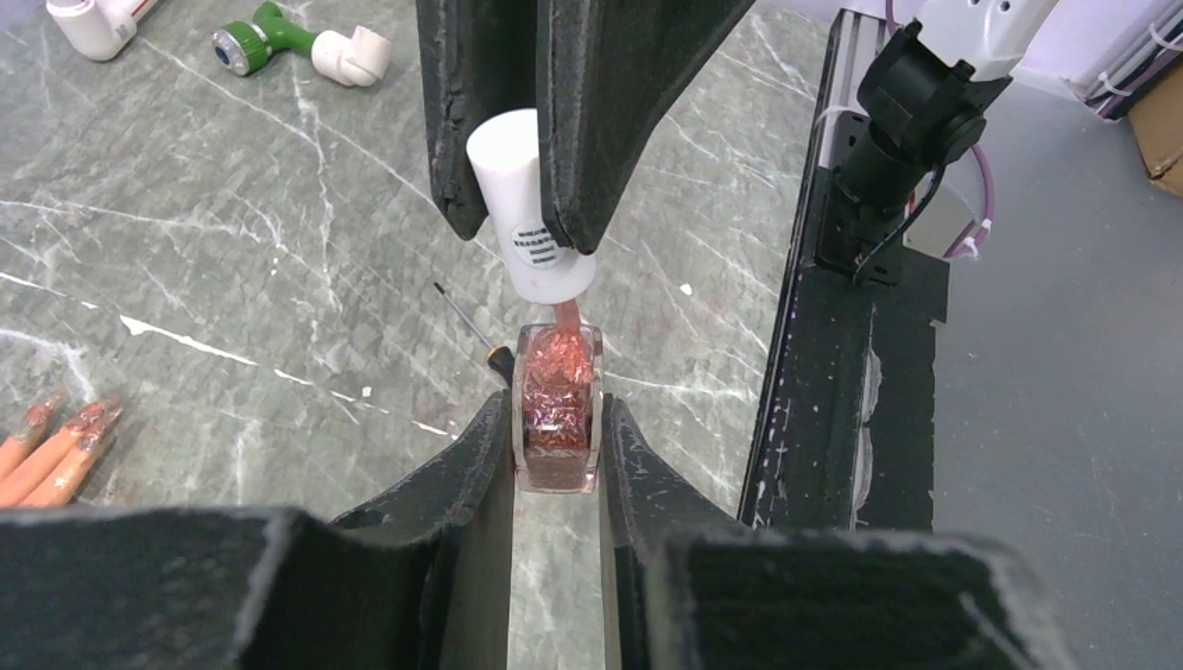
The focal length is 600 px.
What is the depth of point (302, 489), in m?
0.36
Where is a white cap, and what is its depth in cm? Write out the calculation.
Position in the image: (553, 272)
Opposite edges: (492, 117), (564, 300)
Span in the image = √((564 - 492)² + (300 - 117)²) = 197 px
Actual span ≈ 3.3 cm
Depth = focal length × actual span / span in the image = 600 × 3.3 / 197 = 10.1 cm
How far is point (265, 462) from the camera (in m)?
0.37
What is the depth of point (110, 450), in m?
0.36
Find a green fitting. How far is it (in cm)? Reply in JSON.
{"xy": [249, 42], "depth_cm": 50.5}
